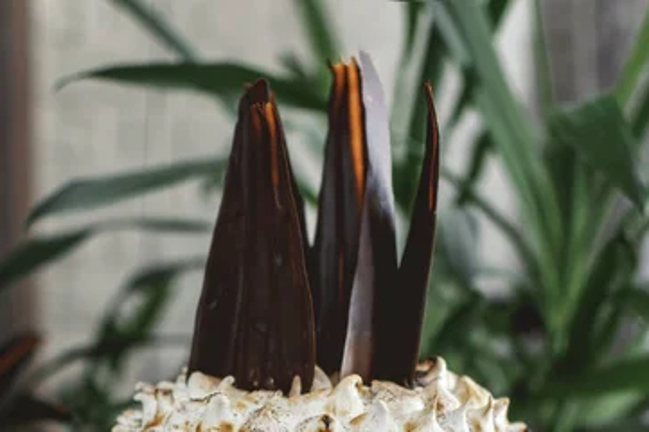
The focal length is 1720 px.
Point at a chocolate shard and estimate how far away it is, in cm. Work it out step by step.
Position in the image: (373, 240)
Edge pixels: (365, 380), (369, 60)
Size in pixels = sqrt((369 - 365)**2 + (380 - 60)**2) = 320 px
Physical size ~ 15.4 cm
Distance from the camera = focal length * physical size / size in pixels = 1720 * 15.4 / 320 = 82.8 cm
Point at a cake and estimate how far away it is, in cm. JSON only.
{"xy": [317, 418], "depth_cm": 75.2}
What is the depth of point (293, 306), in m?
0.795
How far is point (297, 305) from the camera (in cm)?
79.4
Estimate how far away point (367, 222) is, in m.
0.828
